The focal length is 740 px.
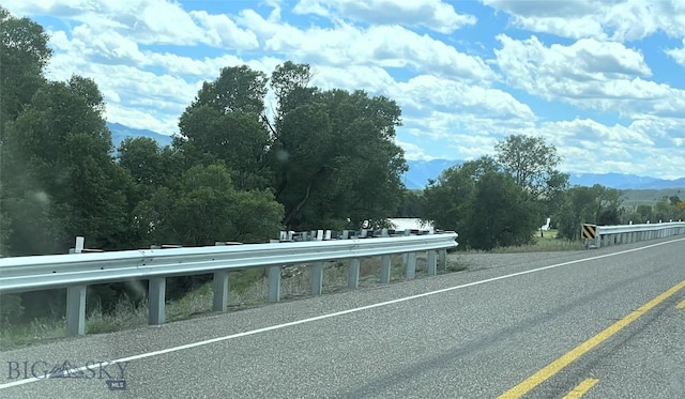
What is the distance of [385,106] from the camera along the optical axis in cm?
7088

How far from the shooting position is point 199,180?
5106 cm

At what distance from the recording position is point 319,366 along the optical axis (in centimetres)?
700

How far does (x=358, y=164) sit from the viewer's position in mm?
62312

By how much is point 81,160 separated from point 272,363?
40.1 metres

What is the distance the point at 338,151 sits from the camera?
6325 centimetres

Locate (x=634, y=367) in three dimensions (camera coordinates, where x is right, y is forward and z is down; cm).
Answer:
(277, 702, 160)

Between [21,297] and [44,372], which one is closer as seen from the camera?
[44,372]

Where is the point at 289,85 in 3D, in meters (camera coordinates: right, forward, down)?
(-4.96, 69.12, -10.72)

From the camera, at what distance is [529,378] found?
6551mm

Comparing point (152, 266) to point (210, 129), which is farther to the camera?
point (210, 129)

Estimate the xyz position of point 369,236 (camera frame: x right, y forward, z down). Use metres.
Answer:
(0.57, 15.53, 0.79)

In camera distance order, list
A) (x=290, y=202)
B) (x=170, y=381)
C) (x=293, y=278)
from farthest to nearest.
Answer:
(x=290, y=202) > (x=293, y=278) > (x=170, y=381)

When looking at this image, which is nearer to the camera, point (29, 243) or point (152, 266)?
point (152, 266)

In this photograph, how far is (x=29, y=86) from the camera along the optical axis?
4878 centimetres

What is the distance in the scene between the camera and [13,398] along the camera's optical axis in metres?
5.78

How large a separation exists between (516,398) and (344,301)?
5857 millimetres

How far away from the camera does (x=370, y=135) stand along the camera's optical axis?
209 ft

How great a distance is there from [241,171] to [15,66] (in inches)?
734

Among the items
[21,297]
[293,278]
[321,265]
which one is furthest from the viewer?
[21,297]

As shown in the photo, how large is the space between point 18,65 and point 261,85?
22956 millimetres

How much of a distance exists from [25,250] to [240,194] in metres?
15.5

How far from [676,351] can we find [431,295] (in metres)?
4.78
